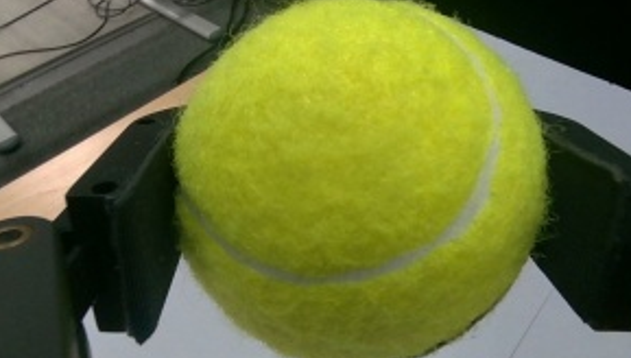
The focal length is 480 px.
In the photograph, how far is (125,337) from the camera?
29.9 centimetres

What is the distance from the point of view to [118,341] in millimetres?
297

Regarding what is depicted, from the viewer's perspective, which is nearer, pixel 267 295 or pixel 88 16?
pixel 267 295

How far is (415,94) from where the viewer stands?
76mm

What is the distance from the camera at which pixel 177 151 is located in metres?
0.093

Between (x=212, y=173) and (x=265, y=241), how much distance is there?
1.5 centimetres

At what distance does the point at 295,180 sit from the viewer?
75mm

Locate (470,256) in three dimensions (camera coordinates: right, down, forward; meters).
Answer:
(0.025, 0.012, 0.075)

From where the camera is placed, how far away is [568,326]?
304mm

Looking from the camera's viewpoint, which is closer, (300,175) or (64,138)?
(300,175)

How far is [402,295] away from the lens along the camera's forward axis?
0.247 ft

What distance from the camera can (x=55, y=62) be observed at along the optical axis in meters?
1.697

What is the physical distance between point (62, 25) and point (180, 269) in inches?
75.11

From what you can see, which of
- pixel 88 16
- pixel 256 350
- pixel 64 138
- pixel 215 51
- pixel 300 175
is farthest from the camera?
pixel 88 16

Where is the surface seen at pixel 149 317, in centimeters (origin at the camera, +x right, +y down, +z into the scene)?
(-3.0, 2.5, 8.5)

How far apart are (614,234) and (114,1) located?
2243mm

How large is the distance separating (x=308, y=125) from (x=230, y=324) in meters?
0.255

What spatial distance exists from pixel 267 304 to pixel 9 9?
2.369 metres

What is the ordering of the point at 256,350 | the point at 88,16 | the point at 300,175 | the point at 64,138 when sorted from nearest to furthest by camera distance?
the point at 300,175, the point at 256,350, the point at 64,138, the point at 88,16

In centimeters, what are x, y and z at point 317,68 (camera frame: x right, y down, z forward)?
(0.0, -1.8, 7.7)

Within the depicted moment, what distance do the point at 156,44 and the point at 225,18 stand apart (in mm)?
292

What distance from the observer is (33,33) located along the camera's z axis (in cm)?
182.7

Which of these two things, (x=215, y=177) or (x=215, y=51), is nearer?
(x=215, y=177)
